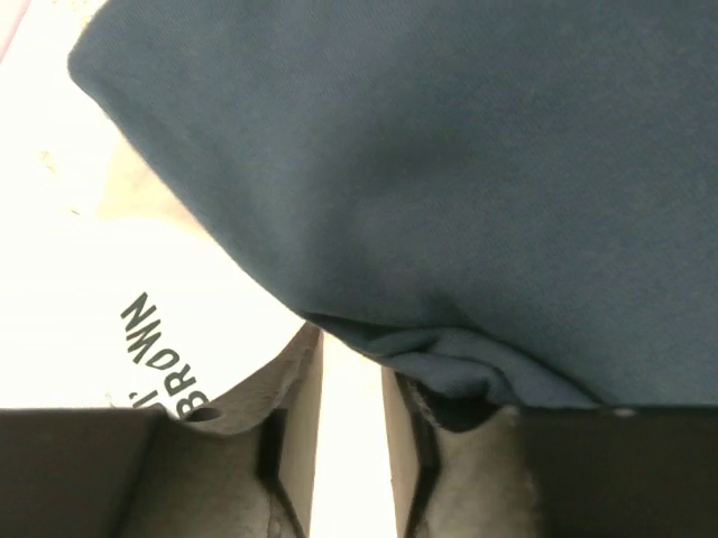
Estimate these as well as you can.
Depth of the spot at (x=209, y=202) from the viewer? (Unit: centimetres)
10.2
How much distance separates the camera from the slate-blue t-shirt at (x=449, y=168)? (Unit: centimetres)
8.4
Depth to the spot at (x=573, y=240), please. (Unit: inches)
3.2
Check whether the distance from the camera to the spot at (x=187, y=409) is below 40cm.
yes
